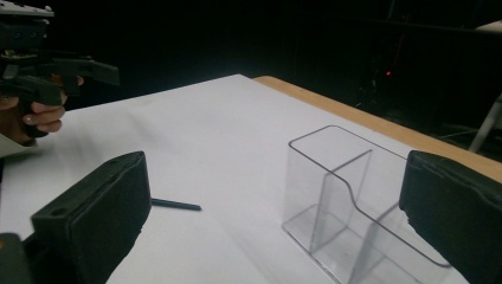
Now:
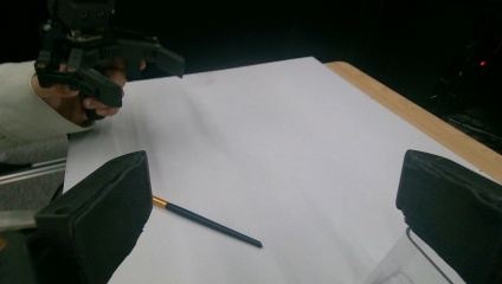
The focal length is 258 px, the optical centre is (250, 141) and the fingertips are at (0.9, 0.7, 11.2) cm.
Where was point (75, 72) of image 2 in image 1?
[12, 79]
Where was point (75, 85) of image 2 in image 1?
[13, 92]
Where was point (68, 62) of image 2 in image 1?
[3, 73]
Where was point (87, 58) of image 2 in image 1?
[23, 72]
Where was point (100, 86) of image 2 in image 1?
[39, 87]
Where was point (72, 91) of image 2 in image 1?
[11, 100]
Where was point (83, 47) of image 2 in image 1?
[19, 64]
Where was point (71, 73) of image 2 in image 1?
[8, 80]
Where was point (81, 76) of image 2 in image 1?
[18, 82]
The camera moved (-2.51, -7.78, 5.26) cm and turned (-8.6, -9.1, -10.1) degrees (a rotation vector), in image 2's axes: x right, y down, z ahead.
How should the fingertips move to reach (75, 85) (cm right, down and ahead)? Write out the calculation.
Same point in image 1: (13, 92)
Lens distortion: small
Corrected for the turn = (13, 92) rotated by (8.6, 9.1, 10.1) degrees = (84, 24)
Shift in y = 24 - 85 = -61 px
Pixels from centre = 24 - 141 = -117 px
Depth = (focal length * move down - pixels from centre * move ahead) / shift = (258 * (-7.78) - (-117) * 5.26) / (-61) = (-2007.24 - (-615.42)) / (-61) = -1391.82 / (-61) = 22.8 cm
Right of the camera: about -15.7 cm
Down from the camera: about -5.1 cm
From the fingertips = (right, down, depth) - fingertips = (-15.7, -5.1, 22.8) - (0.9, 0.7, 11.2) = (-16.6, -5.8, 11.6) cm
Would the fingertips close on that exact spot? no
